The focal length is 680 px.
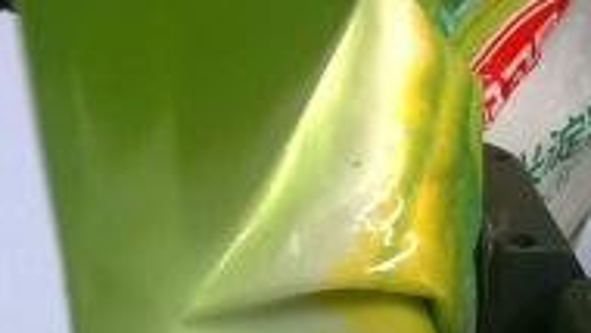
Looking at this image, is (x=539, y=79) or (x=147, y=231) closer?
(x=147, y=231)

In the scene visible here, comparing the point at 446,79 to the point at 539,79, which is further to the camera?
the point at 539,79

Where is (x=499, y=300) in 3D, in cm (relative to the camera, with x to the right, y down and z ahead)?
(2.3, 1.5, 7.5)

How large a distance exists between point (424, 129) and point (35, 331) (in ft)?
1.021

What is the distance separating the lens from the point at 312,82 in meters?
0.077

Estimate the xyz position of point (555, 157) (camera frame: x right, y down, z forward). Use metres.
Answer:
(0.053, -0.002, 0.134)

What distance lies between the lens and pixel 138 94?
0.069 meters

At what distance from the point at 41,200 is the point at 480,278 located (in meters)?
0.372

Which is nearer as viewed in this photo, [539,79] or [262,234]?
[262,234]

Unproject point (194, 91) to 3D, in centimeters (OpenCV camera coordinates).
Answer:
(-1.0, -0.8, 7.1)

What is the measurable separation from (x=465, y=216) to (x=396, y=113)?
0.015 metres

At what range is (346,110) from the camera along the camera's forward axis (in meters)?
0.077

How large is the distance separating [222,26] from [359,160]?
21mm

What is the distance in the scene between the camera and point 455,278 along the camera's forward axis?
7.5 cm

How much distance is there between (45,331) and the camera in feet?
1.121

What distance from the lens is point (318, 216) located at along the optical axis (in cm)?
7.4

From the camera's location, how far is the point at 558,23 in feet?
0.376

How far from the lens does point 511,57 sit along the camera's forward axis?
0.362 ft

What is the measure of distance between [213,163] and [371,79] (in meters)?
0.021

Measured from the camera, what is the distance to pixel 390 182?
74mm
